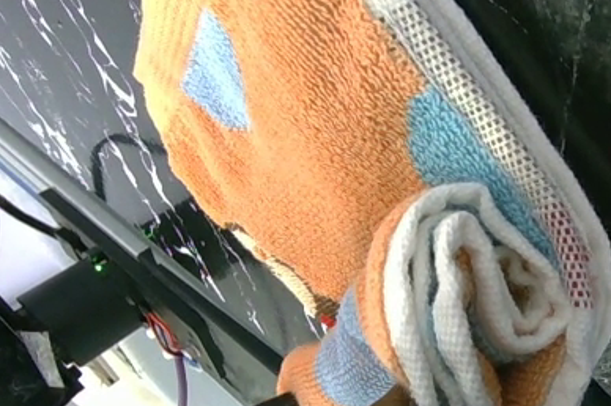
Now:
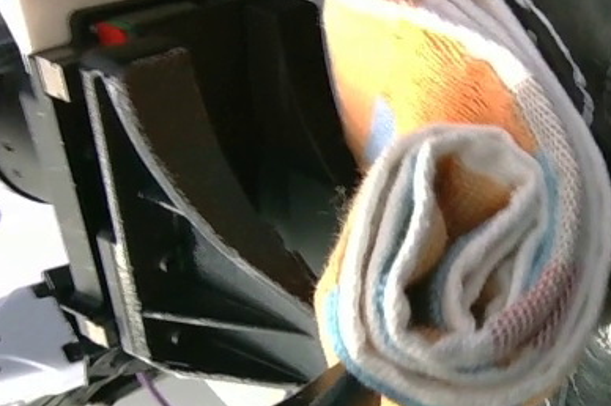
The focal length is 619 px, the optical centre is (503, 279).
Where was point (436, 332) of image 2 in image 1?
moved
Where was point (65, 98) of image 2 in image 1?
out of view
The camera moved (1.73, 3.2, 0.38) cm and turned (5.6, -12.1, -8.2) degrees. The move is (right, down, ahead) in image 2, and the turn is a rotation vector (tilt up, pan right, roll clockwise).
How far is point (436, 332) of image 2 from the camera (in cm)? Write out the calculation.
In image 1: it moved, so can't triangulate
Depth by eye ≈ 11.4 cm
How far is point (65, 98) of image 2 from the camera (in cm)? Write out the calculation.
In image 1: out of view, so can't triangulate
Depth by eye ≈ 14.2 cm
